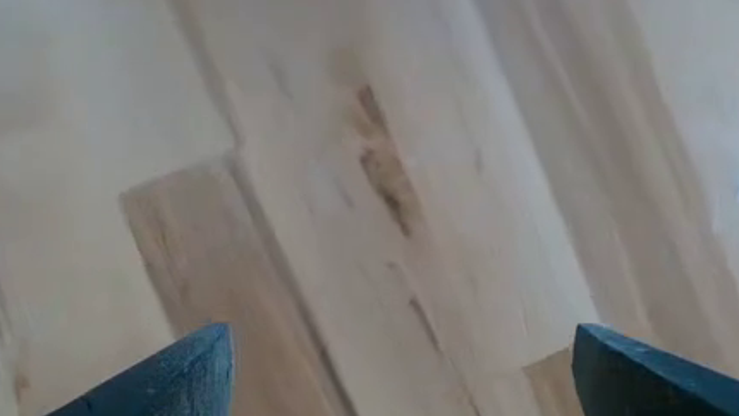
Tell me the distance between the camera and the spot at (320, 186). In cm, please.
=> It's roughly 18.2 centimeters from the lens.
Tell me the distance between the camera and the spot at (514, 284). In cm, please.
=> It's roughly 18.7 centimeters from the lens.
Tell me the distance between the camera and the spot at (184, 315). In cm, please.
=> It's roughly 17.2 centimeters from the lens.
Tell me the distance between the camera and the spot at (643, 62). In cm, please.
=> It's roughly 20.2 centimeters from the lens.
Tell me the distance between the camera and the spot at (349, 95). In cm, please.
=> It's roughly 18.7 centimeters from the lens.
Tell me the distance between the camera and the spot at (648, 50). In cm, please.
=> It's roughly 20.3 centimeters from the lens.
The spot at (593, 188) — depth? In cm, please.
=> The spot at (593, 188) sits about 19.4 centimeters away.
